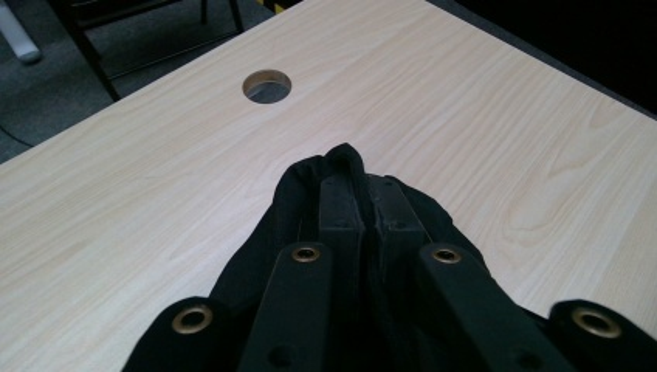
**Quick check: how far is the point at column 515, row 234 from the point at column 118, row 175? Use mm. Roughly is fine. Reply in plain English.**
I get 331mm.

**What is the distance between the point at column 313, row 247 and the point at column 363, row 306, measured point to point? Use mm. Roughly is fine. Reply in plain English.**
Roughly 23mm.

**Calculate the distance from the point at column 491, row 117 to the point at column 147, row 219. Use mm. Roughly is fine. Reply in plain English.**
About 326mm apart.

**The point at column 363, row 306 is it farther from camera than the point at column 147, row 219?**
no

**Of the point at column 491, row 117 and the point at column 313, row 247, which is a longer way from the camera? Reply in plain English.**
It's the point at column 491, row 117.

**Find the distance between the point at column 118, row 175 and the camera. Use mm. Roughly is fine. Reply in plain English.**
Maybe 283mm.

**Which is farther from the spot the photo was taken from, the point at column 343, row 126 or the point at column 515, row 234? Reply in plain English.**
The farther one is the point at column 343, row 126.

